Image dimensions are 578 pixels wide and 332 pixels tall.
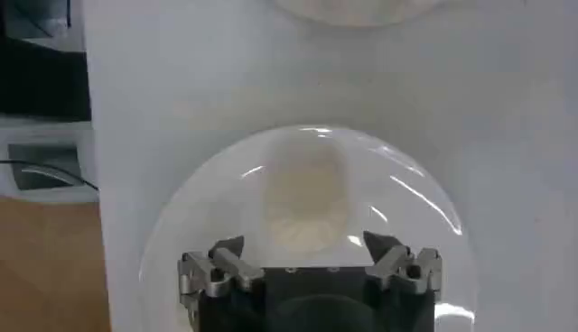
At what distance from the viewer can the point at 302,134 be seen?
270mm

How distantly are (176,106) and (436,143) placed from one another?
0.876 ft

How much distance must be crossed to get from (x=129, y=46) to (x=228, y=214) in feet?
0.629

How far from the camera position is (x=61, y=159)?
751mm

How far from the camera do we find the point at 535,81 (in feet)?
1.017

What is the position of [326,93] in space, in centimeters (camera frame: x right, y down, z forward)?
(3.6, -7.8, 29.8)

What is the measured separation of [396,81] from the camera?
302 millimetres

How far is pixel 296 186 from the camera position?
0.936ft

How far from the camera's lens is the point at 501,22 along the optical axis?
30.7 cm

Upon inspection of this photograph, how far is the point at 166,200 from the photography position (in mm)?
289

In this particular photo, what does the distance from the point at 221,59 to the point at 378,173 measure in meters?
0.191

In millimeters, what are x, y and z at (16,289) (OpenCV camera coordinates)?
(-919, 398, 977)

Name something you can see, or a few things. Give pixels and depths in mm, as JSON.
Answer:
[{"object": "plated bun", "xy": [305, 202], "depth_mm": 289}]

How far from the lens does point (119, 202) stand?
287 millimetres

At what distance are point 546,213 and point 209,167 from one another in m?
0.355
